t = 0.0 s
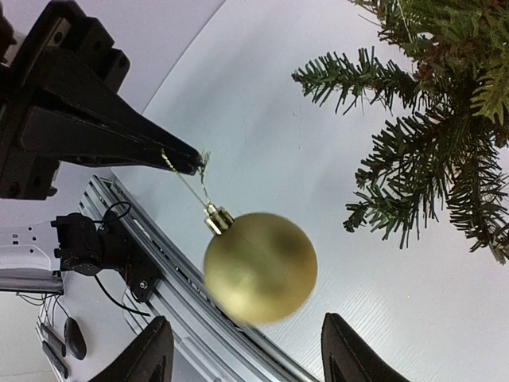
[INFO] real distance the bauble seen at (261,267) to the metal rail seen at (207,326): 30.6 centimetres.
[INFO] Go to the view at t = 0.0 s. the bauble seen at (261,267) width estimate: 5.4 centimetres.
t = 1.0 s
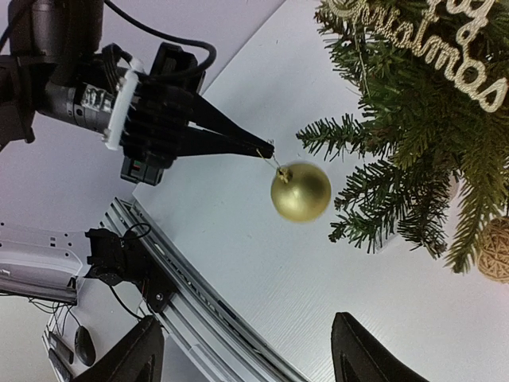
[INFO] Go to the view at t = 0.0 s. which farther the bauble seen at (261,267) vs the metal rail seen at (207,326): The metal rail.
